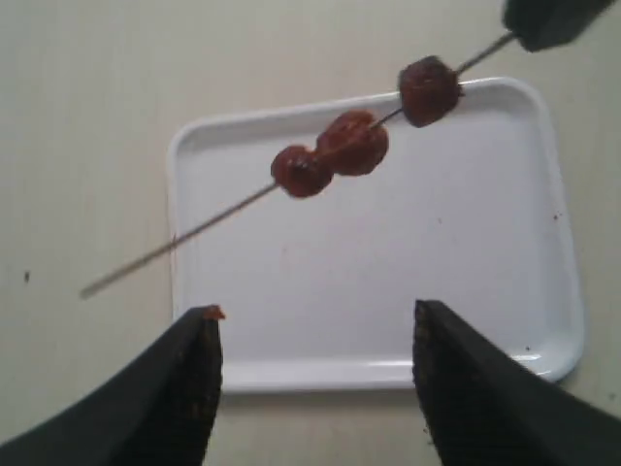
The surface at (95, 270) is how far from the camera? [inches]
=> approximately 13.5 inches
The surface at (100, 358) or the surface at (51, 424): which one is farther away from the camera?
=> the surface at (100, 358)
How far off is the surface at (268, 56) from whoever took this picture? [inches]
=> approximately 13.6 inches
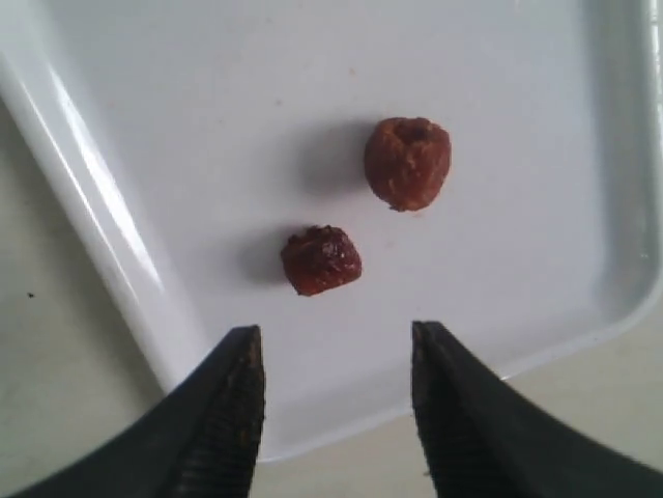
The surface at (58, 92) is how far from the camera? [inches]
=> approximately 5.7 inches
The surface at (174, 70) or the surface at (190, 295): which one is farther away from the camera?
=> the surface at (190, 295)
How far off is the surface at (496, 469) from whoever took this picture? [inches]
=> approximately 2.6 inches
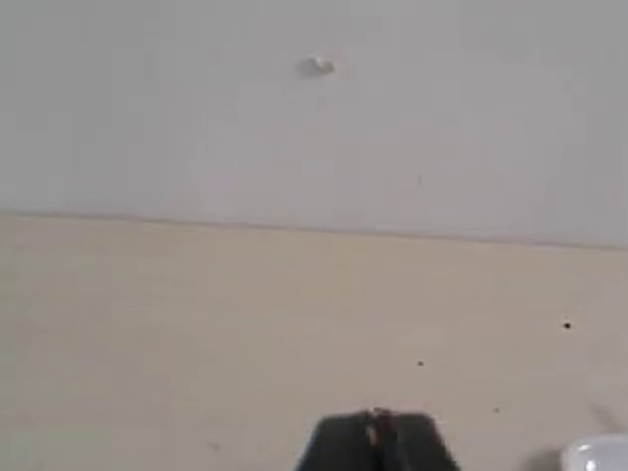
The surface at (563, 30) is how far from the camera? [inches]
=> approximately 25.1 inches
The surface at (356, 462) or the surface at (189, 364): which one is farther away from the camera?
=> the surface at (189, 364)
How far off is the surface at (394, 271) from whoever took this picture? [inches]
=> approximately 26.1 inches
